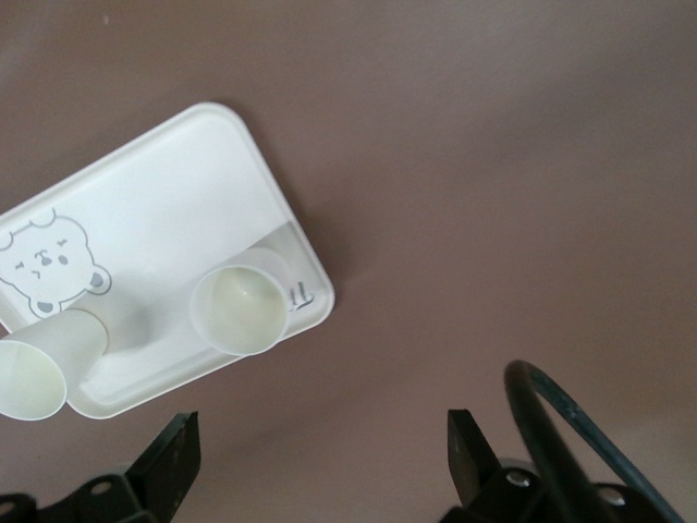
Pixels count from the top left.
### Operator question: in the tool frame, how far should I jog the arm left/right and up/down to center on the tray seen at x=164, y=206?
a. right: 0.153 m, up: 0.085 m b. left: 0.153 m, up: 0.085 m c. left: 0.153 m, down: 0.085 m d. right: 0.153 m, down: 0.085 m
b

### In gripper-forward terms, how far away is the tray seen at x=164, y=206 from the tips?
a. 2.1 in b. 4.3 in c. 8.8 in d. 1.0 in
c

